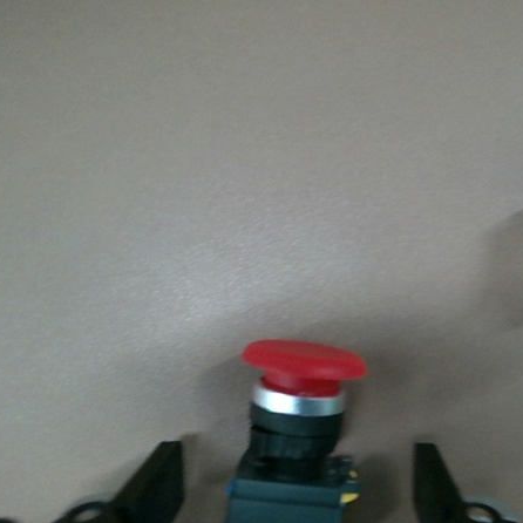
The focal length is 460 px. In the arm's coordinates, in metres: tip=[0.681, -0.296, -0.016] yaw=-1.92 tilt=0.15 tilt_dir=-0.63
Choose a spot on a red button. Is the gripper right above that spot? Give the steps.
Red button: at (301, 428)
Spot straight below the gripper: (298, 458)
Gap right in the picture ≈ 0.002 m
Gap up in the picture ≈ 0.020 m
Picture right, in the arm's axes = (cos(yaw), sin(yaw)) = (cos(-1.92), sin(-1.92)) = (-0.342, -0.940)
Picture up, in the arm's axes = (-sin(yaw), cos(yaw)) = (0.940, -0.342)
Move = gap right × picture right + gap up × picture up = 0.002 × (-0.342, -0.940) + 0.020 × (0.940, -0.342) = (0.018, -0.009) m
New position = tip + move = (0.681, -0.296) + (0.018, -0.009) = (0.699, -0.305) m
Distance to move = √(0.018² + (-0.009)²) = 0.02012 m
Lined up (within 0.02 m)? 0.02012 ≥ 0.02, so no
